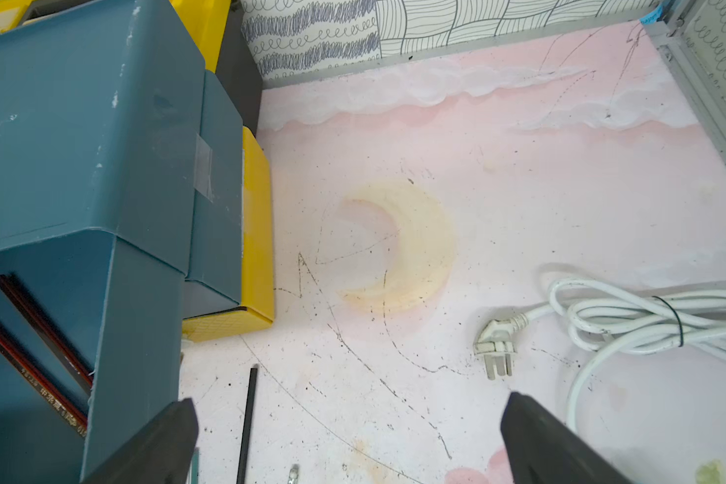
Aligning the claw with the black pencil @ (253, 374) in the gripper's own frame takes 10cm to the left and 19cm down.
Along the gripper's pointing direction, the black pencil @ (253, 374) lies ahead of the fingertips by 18cm.
